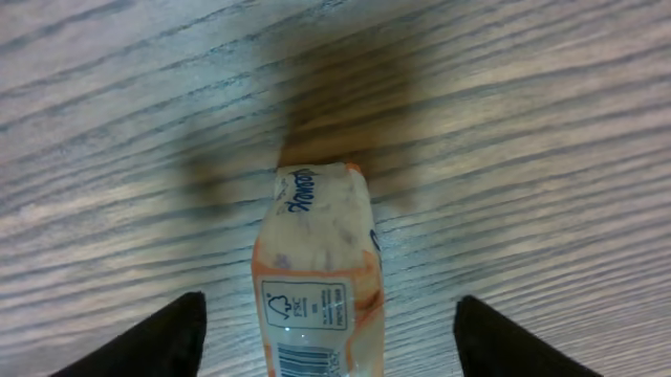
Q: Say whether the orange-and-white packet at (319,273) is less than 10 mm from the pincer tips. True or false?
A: false
